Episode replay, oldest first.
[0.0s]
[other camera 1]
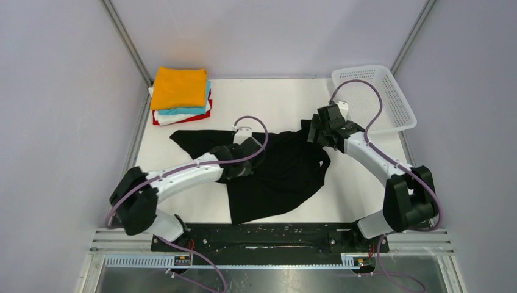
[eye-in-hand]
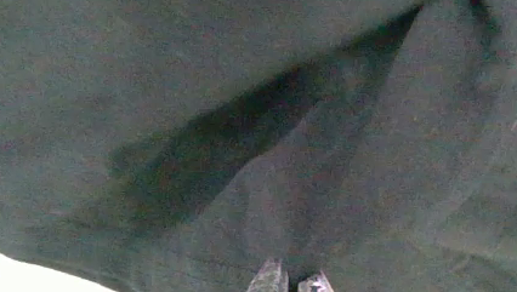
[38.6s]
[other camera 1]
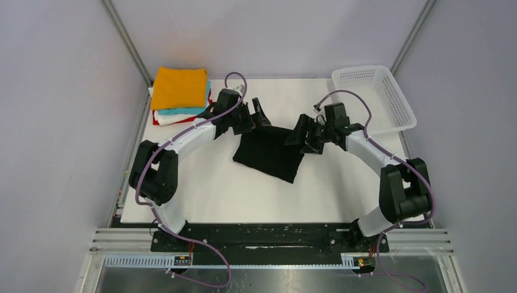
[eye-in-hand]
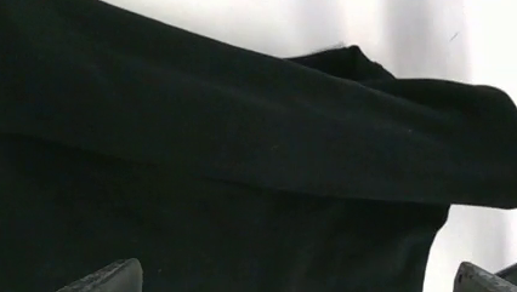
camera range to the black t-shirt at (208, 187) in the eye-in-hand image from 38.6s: 0.26 metres
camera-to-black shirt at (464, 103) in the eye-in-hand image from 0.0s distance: 0.20 metres
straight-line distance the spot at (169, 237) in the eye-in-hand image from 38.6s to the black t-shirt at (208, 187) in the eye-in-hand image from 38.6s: 0.03 metres
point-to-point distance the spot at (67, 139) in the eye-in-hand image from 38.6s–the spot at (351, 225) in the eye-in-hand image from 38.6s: 0.16 metres
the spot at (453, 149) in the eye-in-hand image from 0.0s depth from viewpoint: 0.20 metres
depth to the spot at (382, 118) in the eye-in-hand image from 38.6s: 0.28 metres
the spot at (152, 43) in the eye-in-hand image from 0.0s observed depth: 0.22 metres
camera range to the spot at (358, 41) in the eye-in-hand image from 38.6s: 0.32 metres
